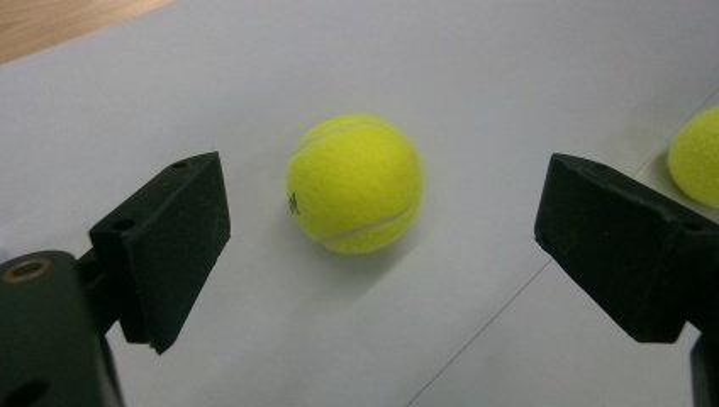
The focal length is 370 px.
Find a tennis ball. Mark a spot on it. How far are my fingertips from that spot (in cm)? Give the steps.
Where the fingertips would meet: at (375, 187), depth ≈ 10.8 cm
Tennis ball: at (353, 165), depth ≈ 15.0 cm
Ahead = object depth − fingertip depth = 15.0 − 10.8 = 4.2 cm
Right of the fingertips ≈ -0.7 cm
Down from the fingertips ≈ -1.1 cm
Total distance = √(ahead² + right² + down²) = √(4.2² + (-0.7)² + (-1.1)²) = 4.4 cm
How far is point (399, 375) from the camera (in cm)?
17.6
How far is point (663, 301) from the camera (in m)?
0.07
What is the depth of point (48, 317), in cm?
5.2
